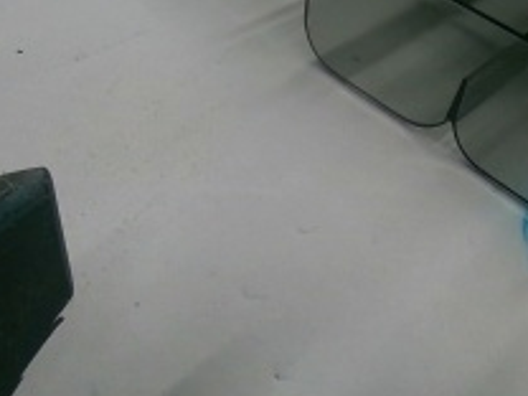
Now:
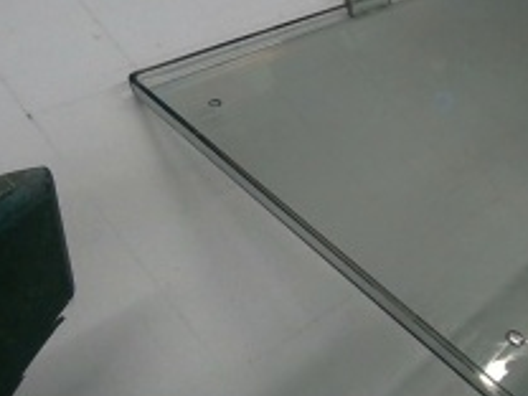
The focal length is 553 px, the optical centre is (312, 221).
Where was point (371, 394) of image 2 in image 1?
[249, 18]
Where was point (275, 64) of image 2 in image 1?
out of view
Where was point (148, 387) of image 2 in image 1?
[111, 16]
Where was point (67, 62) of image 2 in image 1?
out of view
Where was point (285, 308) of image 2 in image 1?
out of view
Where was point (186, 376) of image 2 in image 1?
[133, 13]
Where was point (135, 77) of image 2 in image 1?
out of view
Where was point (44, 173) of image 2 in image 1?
on the gripper
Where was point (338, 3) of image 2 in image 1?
out of view
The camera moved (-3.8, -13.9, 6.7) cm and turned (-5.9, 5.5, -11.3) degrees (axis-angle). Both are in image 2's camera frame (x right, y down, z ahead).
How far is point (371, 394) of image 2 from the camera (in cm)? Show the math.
Same point in image 1: (249, 18)
Lens distortion: small
Corrected for the turn = (249, 18) rotated by (5.9, -5.5, 11.3) degrees = (240, -67)
Disparity in y = -67 - 394 = -461 px
Pixels from centre = -67 - 221 = -288 px
Depth = (focal length × move down - pixels from centre × move ahead) / disparity = (553 × (-13.9) - (-288) × 6.7) / (-461) = (-7686.7 - (-1929.6)) / (-461) = -5757.1 / (-461) = 12.5 cm
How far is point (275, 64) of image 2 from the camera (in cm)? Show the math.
Same point in image 1: out of view, so can't triangulate
Depth by eye ≈ 16.5 cm
